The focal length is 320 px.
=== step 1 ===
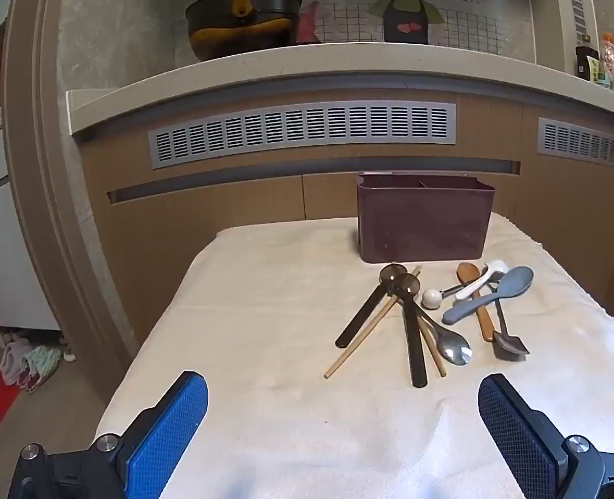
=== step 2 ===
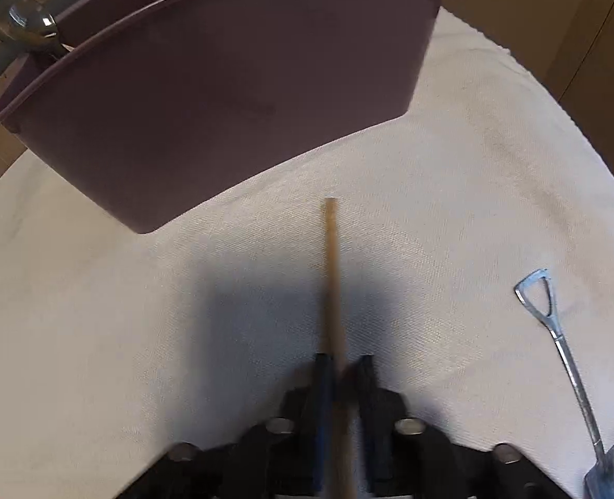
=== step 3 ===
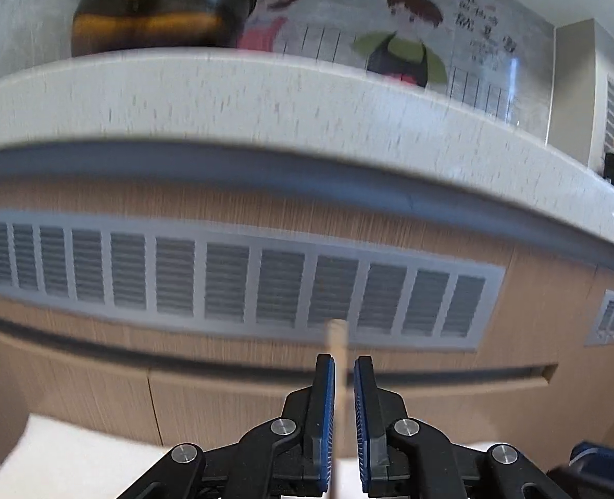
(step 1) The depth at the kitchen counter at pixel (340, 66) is 47.5 cm.
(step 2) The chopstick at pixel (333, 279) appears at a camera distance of 13.5 cm.
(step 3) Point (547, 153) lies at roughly 18.2 cm from the camera.
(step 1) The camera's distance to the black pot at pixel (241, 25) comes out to 60.0 cm.
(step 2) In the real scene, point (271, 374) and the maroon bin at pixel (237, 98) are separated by 11.0 cm, point to point.
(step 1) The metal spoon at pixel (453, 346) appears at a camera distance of 25.6 cm.
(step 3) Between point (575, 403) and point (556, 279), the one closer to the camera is point (556, 279).
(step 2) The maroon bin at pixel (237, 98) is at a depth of 11.3 cm.
